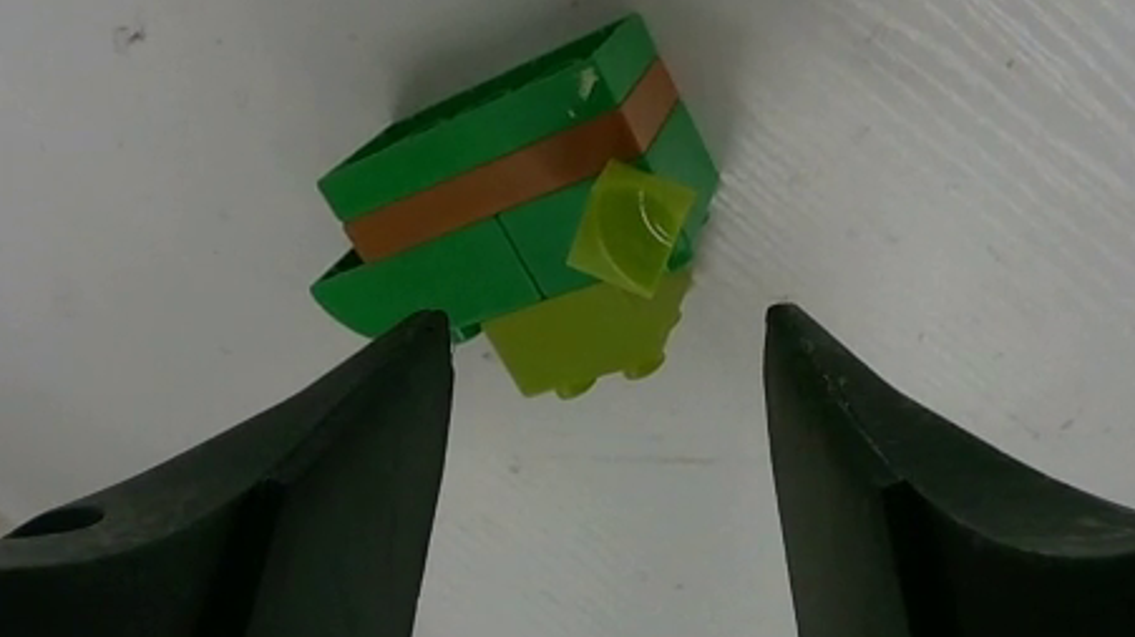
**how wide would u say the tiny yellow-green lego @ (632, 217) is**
0.017 m.

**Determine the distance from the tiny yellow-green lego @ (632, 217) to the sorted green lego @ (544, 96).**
0.026 m.

